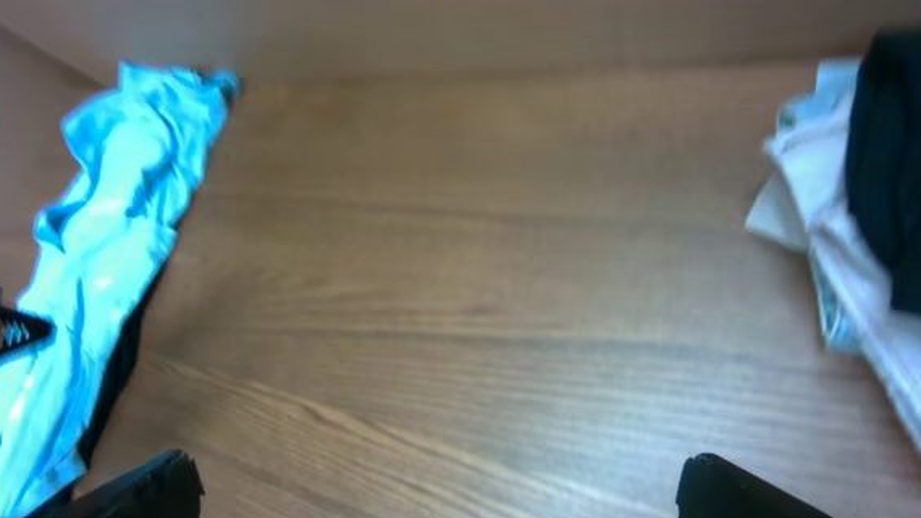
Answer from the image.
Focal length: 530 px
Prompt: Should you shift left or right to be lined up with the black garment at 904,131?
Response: Measured against the claw, the black garment at 904,131 lies right.

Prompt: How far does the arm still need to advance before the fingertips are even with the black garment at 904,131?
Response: Depth-wise, along the approach, the black garment at 904,131 lies in front of the fingers by 22.2 centimetres.

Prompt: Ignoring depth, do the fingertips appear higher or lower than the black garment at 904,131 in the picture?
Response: In the picture, the fingertips appear lower than the black garment at 904,131.

